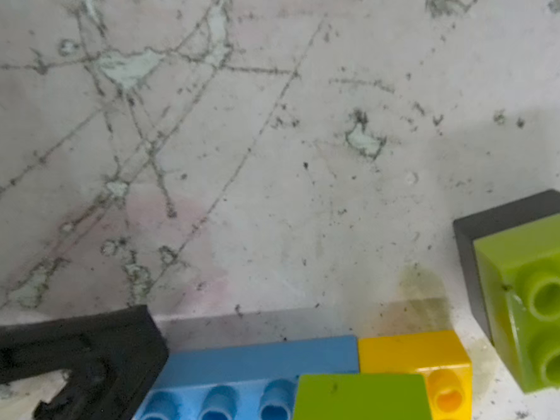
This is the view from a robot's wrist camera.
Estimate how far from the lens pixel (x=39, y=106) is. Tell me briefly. Depth: 130 millimetres.
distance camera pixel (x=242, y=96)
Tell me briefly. Maybe 122 millimetres.
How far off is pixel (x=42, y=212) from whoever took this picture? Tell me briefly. Looks like 136 millimetres.
